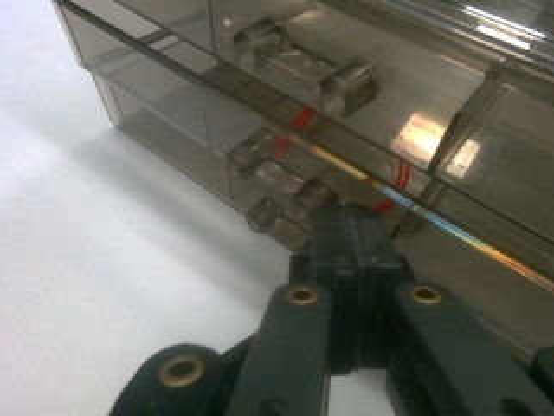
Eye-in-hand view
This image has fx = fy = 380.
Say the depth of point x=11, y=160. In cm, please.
About 18.5 centimeters.

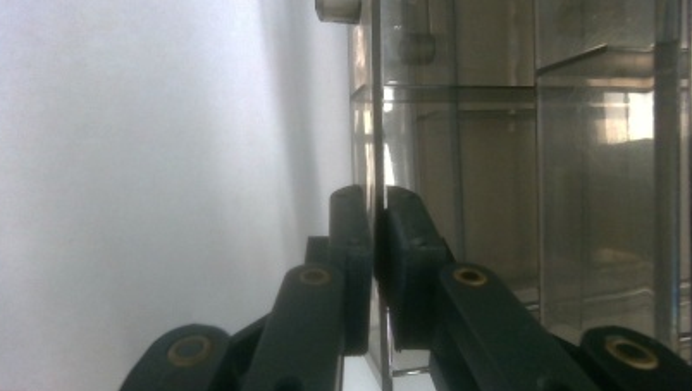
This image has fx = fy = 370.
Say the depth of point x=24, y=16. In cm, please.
About 12.3 centimeters.

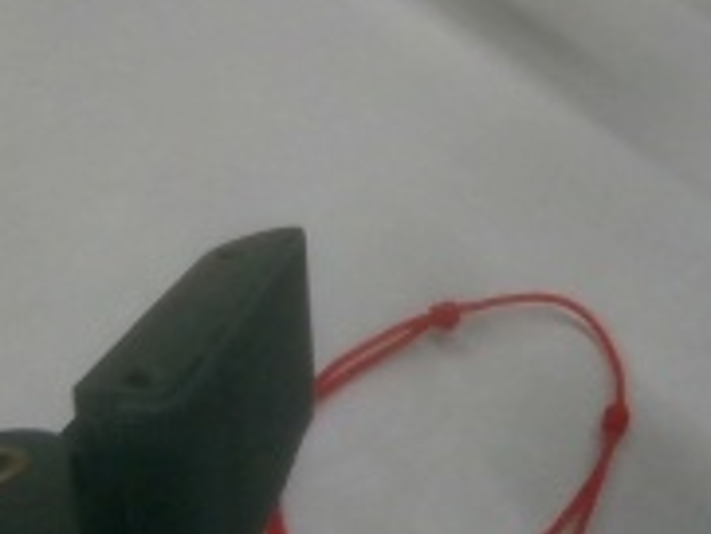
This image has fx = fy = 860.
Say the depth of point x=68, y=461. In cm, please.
About 6.9 centimeters.

